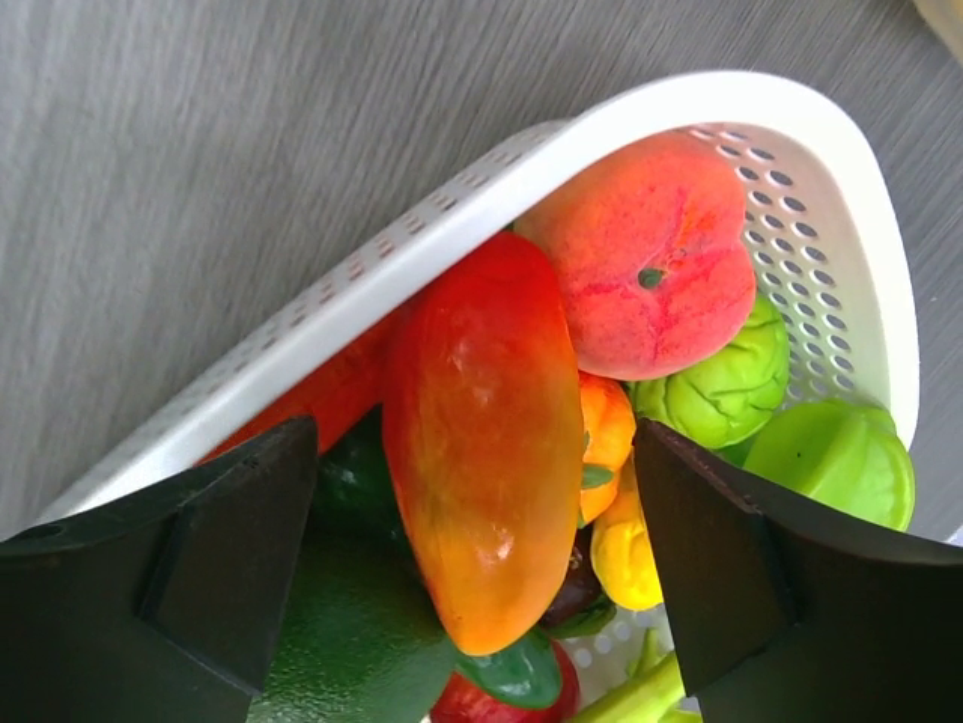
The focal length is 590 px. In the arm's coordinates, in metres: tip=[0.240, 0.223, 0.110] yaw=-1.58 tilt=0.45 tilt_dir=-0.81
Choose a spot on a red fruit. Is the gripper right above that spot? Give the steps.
Red fruit: at (640, 232)
Spot straight below the gripper: (472, 432)
Offset right in the image ≈ 0.059 m
Offset up in the image ≈ 0.038 m
Image right, in the arm's axes = (cos(yaw), sin(yaw)) = (cos(-1.58), sin(-1.58)) = (-0.009, -1.000)
Image up, in the arm's axes = (-sin(yaw), cos(yaw)) = (1.000, -0.009)
Move = offset right × image right + offset up × image up = 0.059 × (-0.009, -1.000) + 0.038 × (1.000, -0.009) = (0.037, -0.059) m
Goal = tip + move = (0.240, 0.223) + (0.037, -0.059) = (0.277, 0.164) m
Distance to move = √(0.037² + (-0.059)²) = 0.070 m
Lined up (within 0.02 m)? 0.070 ≥ 0.02, so no
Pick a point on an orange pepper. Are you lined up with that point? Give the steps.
Orange pepper: at (607, 407)
Spot straight below the gripper: (472, 432)
Offset right in the image ≈ 0.061 m
Offset up in the image ≈ -0.030 m (as if seen from straight overhead; perspective puts the point's pixel above the landing spot)
Image right, in the arm's axes = (cos(yaw), sin(yaw)) = (cos(-1.58), sin(-1.58)) = (-0.009, -1.000)
Image up, in the arm's axes = (-sin(yaw), cos(yaw)) = (1.000, -0.009)
Move = offset right × image right + offset up × image up = 0.061 × (-0.009, -1.000) + (-0.030) × (1.000, -0.009) = (-0.031, -0.061) m
Goal = tip + move = (0.240, 0.223) + (-0.031, -0.061) = (0.209, 0.162) m
Distance to move = √((-0.031)² + (-0.061)²) = 0.068 m
Lined up (within 0.02 m)? 0.068 ≥ 0.02, so no
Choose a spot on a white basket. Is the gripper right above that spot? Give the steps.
White basket: at (823, 241)
Spot straight below the gripper: (472, 432)
Offset right in the image ≈ 0.119 m
Offset up in the image ≈ 0.031 m
Image right, in the arm's axes = (cos(yaw), sin(yaw)) = (cos(-1.58), sin(-1.58)) = (-0.009, -1.000)
Image up, in the arm's axes = (-sin(yaw), cos(yaw)) = (1.000, -0.009)
Move = offset right × image right + offset up × image up = 0.119 × (-0.009, -1.000) + 0.031 × (1.000, -0.009) = (0.030, -0.119) m
Goal = tip + move = (0.240, 0.223) + (0.030, -0.119) = (0.270, 0.104) m
Distance to move = √(0.030² + (-0.119)²) = 0.123 m
Lined up (within 0.02 m)? 0.123 ≥ 0.02, so no
